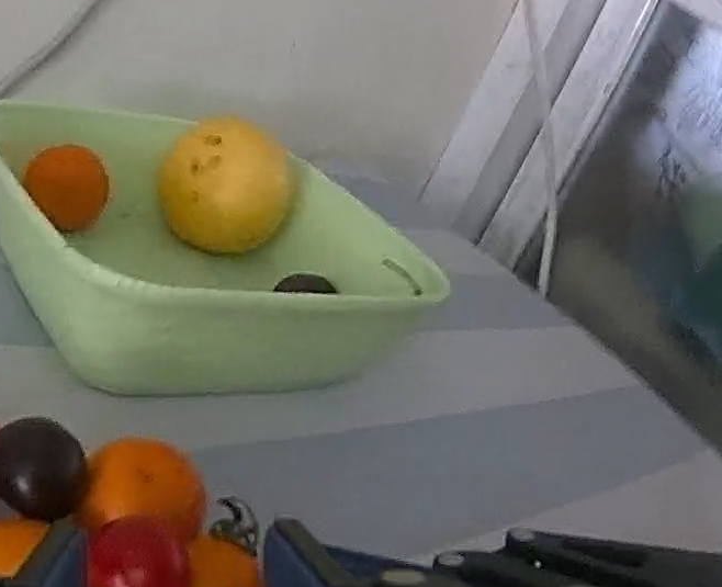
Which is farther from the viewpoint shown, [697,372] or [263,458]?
[697,372]

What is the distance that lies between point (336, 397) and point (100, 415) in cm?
10.7

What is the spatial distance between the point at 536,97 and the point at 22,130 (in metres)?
0.451

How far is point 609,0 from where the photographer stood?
63.3 centimetres

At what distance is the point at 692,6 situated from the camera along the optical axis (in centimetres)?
59.5

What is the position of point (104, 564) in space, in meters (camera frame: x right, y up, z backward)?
(-0.055, -0.060, -0.168)

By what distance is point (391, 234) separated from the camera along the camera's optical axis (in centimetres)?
37.1

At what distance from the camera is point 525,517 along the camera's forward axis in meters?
0.323

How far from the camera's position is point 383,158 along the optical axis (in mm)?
661

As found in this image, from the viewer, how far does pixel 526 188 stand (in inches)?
27.68

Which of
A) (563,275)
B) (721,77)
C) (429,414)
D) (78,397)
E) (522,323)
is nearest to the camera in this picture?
(78,397)

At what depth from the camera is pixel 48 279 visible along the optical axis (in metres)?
0.256

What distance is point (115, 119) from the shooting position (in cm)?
37.4

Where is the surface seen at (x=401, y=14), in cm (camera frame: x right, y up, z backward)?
(3.5, 20.2, -57.7)

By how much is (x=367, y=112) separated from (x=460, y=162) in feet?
0.389

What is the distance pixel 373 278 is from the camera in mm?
369

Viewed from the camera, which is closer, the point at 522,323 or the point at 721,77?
the point at 522,323

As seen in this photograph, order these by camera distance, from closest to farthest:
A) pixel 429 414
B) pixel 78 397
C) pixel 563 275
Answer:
pixel 78 397 → pixel 429 414 → pixel 563 275

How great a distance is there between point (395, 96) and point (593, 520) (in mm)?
384

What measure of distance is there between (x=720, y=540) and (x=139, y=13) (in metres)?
0.428

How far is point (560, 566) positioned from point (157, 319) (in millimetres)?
140

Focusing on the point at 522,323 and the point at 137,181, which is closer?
the point at 137,181

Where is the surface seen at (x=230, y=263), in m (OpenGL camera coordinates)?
(-0.062, 0.014, -0.392)
